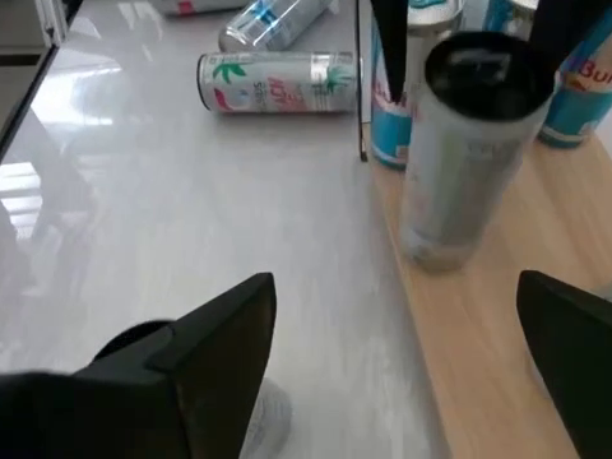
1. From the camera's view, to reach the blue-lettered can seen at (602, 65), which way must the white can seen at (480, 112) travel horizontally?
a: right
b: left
a
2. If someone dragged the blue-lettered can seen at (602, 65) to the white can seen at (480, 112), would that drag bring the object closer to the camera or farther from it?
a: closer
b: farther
a
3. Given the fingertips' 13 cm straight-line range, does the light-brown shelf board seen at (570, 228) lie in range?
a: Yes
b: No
b
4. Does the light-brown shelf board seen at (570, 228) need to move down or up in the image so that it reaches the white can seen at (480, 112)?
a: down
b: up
b
